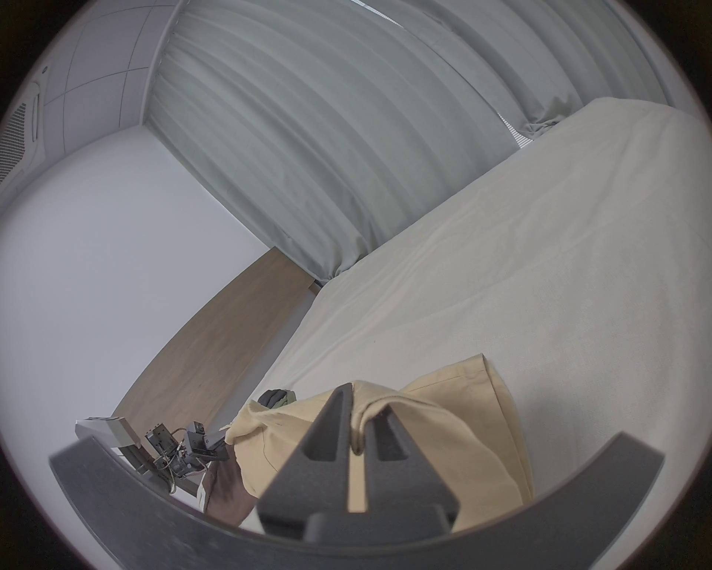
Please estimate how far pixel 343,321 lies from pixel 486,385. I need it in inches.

20.6 inches.

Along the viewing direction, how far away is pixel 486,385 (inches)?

5.9 inches.

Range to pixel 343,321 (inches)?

25.4 inches.

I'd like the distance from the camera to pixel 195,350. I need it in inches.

29.7 inches.

